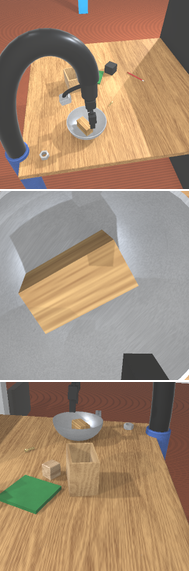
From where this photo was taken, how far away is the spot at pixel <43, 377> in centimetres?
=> 20.8 cm
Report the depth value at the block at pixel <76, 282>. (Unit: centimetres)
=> 17.0 cm
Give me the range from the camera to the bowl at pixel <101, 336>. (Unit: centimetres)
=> 23.2 cm
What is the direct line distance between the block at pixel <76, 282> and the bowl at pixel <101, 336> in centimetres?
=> 7.8 cm
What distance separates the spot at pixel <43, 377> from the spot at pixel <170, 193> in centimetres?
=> 15.7 cm
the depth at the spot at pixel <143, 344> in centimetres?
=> 22.1 cm
